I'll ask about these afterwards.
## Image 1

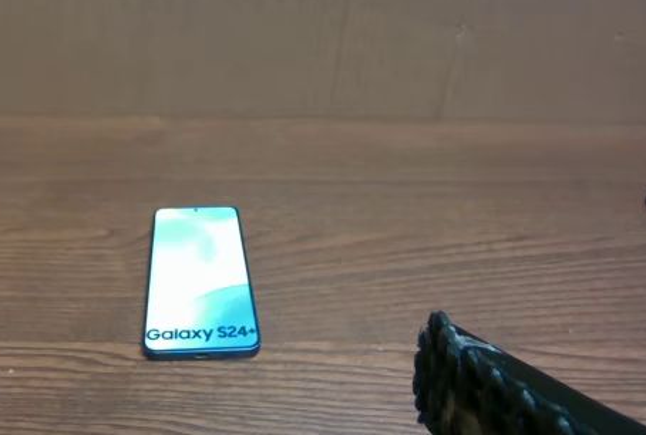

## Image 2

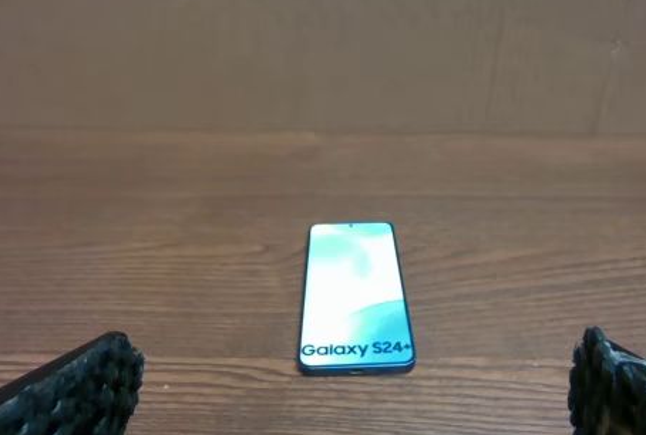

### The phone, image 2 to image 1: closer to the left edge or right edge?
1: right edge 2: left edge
2

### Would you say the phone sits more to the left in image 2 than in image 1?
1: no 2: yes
1

